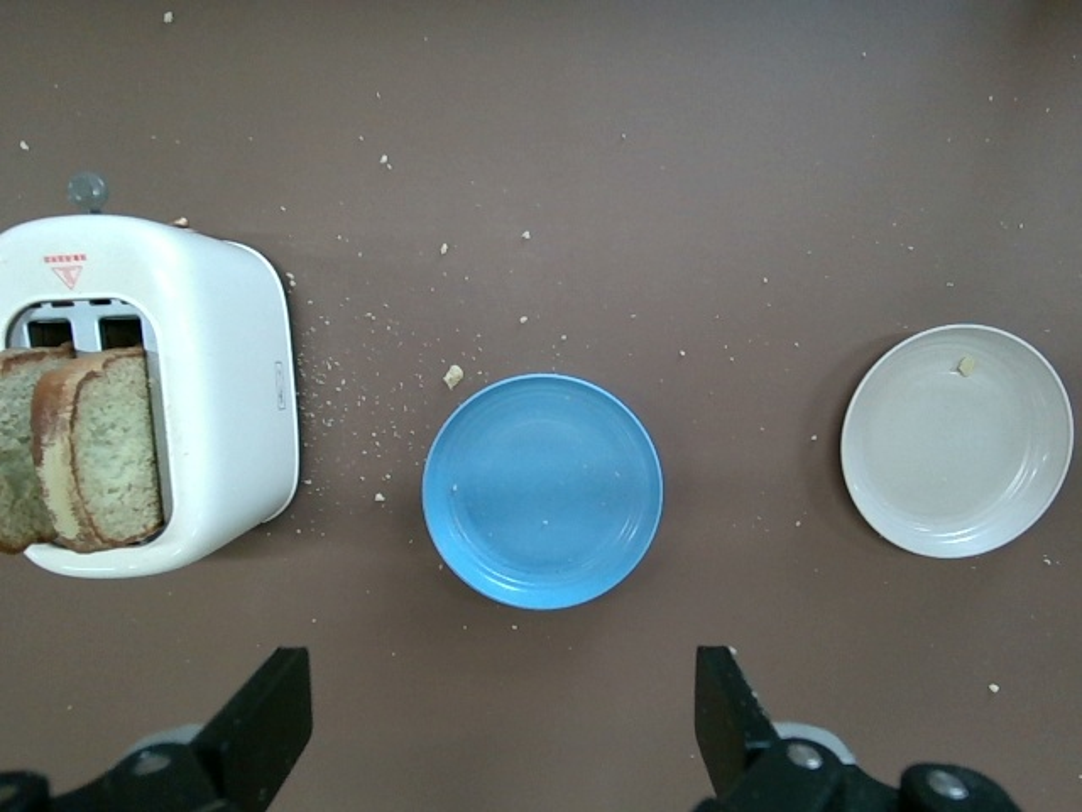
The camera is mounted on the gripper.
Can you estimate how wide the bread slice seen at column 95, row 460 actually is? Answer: Maybe 2.6 inches.
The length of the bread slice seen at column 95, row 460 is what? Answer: Looks like 4.1 inches.
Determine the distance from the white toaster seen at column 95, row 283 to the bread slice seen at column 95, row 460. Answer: approx 4.4 inches
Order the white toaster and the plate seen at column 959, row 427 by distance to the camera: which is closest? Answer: the white toaster
